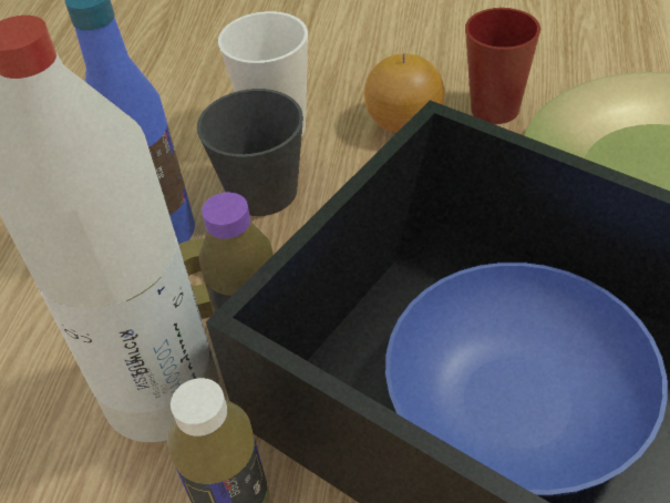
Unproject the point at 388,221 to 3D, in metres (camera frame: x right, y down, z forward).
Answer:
(0.042, -0.024, 0.647)

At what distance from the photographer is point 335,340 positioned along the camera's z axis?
641mm

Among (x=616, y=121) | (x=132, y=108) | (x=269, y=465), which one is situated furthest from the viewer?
(x=616, y=121)

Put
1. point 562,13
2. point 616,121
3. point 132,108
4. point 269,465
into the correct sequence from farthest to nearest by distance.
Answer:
point 562,13 > point 616,121 > point 132,108 > point 269,465

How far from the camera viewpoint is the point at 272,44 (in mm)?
791

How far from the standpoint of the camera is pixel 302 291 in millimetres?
578

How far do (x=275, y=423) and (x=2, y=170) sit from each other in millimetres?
241

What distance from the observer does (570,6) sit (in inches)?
36.83

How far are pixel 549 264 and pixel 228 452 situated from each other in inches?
12.48

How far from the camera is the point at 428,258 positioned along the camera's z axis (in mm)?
691

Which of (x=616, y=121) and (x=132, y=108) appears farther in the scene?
(x=616, y=121)

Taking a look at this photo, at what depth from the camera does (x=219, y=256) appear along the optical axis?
0.552 m

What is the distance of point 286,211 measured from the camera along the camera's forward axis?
29.34 inches

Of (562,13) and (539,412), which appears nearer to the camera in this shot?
(539,412)

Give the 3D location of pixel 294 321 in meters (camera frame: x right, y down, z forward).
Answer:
(-0.029, 0.050, 0.585)

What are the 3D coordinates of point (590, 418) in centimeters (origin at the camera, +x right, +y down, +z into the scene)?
(17.8, 11.6, 57.5)

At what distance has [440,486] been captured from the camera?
459 millimetres

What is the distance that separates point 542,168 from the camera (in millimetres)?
604

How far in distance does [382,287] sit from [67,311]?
27.0cm

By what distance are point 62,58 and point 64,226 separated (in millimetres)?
568

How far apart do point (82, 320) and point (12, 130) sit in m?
0.129

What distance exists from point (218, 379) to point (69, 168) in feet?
0.833

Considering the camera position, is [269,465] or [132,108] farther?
[132,108]
